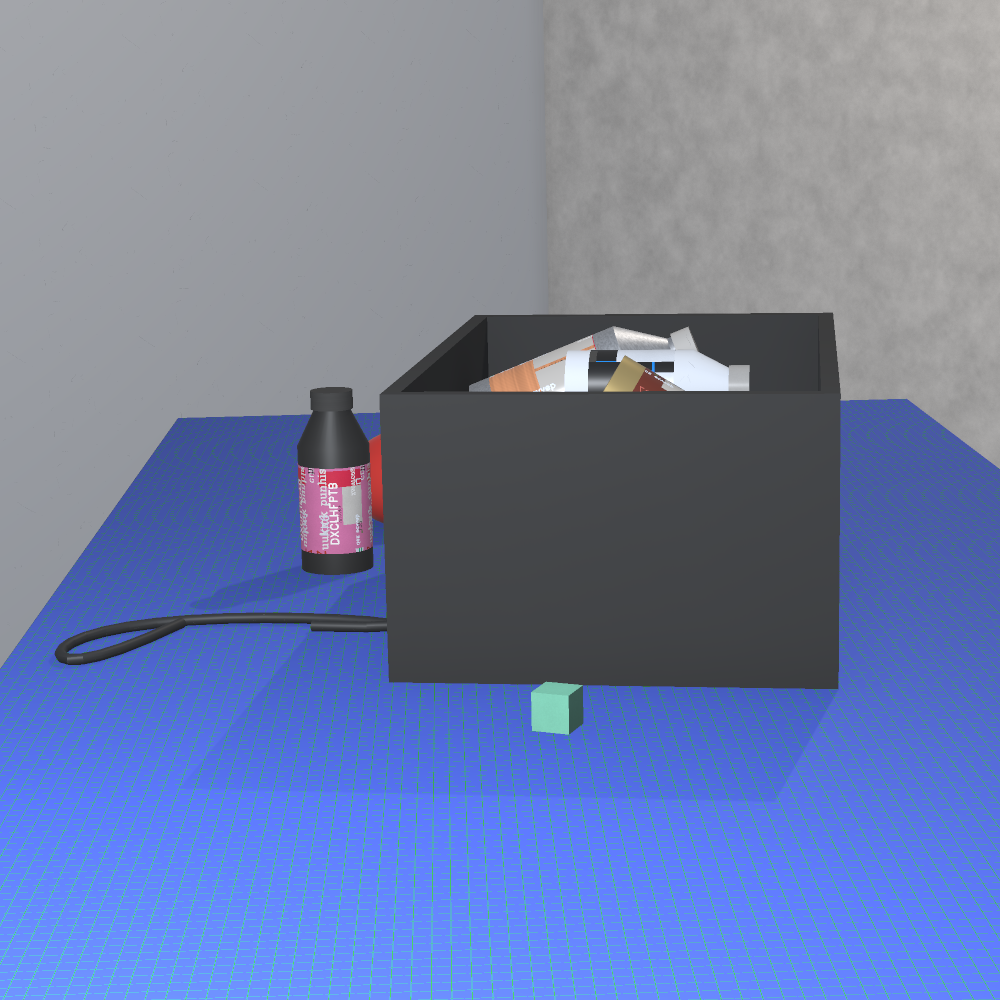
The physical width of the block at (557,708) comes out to 0.03 m.
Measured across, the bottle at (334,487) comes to 0.05 m.
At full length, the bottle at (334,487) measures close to 0.13 m.
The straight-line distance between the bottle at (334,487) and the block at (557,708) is 0.41 m.
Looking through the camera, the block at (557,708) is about 1.21 m away.
